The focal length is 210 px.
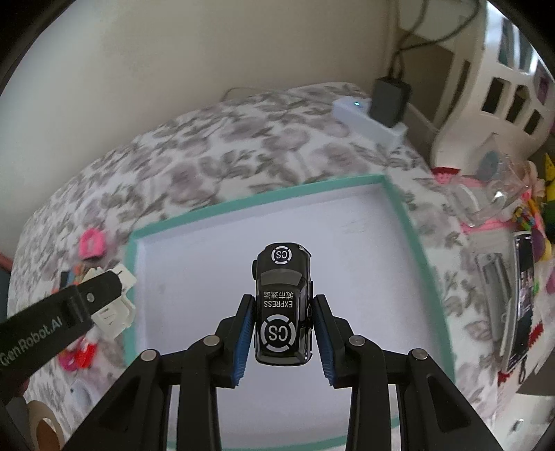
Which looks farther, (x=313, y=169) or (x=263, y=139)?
(x=263, y=139)

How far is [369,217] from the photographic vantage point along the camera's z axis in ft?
0.70

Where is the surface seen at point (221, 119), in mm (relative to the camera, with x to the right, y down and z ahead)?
(-105, -220, 320)

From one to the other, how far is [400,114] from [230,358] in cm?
32.5

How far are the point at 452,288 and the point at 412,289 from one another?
0.06 meters

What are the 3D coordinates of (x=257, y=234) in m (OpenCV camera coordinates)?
(-0.024, -0.010, 0.218)

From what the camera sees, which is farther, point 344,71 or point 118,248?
point 344,71

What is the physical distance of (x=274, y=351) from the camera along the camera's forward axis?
3.75 inches

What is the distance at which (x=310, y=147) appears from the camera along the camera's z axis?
0.881 ft

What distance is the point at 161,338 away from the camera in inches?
7.16

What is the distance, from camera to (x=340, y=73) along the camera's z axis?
0.36 metres

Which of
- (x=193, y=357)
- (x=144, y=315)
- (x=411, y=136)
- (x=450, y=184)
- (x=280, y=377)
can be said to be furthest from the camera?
(x=411, y=136)

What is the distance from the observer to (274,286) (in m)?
0.11

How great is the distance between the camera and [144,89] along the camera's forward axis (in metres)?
0.29

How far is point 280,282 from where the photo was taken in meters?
0.11

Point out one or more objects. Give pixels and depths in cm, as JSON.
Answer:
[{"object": "tray", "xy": [402, 212], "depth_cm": 18.6}, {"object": "black toy car", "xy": [282, 302], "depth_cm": 10.3}]

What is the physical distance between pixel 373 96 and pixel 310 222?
198 millimetres

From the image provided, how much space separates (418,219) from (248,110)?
1.058ft
